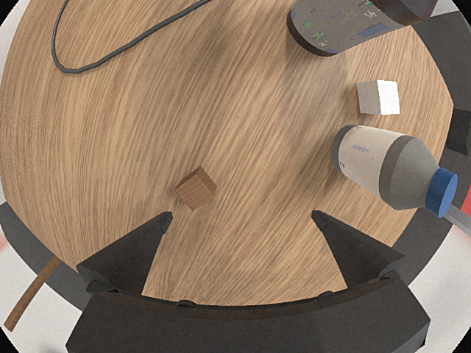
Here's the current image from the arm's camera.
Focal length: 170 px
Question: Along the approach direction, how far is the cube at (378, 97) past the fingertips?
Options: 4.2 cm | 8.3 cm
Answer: 4.2 cm

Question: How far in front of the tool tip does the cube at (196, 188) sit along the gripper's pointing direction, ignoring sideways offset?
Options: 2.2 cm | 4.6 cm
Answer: 4.6 cm

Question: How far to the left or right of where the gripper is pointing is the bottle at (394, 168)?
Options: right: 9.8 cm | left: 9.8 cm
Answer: right: 9.8 cm

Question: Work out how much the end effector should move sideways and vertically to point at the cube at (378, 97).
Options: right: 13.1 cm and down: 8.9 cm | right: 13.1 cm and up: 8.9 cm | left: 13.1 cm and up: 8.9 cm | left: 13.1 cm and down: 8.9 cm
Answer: right: 13.1 cm and up: 8.9 cm

